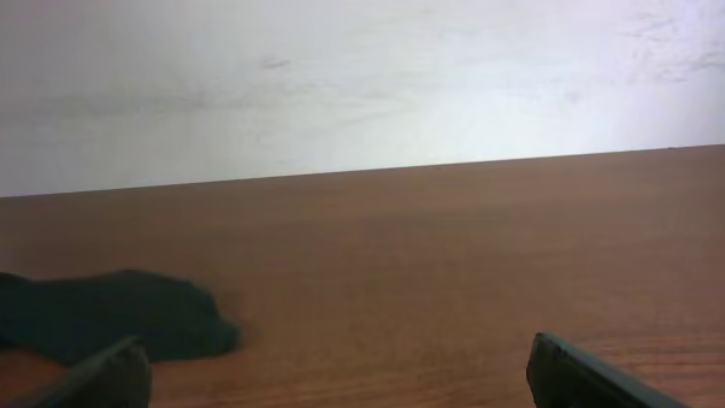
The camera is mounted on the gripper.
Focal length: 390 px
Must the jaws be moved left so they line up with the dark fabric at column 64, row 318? yes
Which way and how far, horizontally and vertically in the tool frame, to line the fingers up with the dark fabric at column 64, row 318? left 22.7 cm, down 14.2 cm
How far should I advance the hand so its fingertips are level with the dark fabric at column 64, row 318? 17.7 cm
